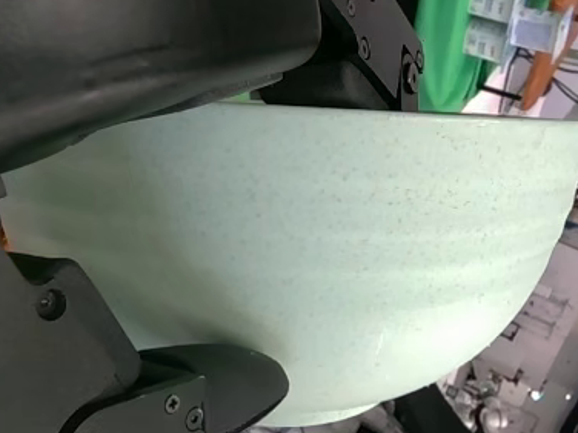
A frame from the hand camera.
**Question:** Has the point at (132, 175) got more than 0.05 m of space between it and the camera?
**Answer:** yep

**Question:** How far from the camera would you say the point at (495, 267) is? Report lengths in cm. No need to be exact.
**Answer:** 11 cm

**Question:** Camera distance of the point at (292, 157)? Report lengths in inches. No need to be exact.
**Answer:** 4 in

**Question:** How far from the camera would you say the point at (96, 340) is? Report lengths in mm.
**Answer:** 78 mm

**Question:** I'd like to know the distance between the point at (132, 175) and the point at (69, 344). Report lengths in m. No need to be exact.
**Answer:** 0.03 m

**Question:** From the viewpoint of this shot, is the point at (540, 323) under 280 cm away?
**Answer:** nope

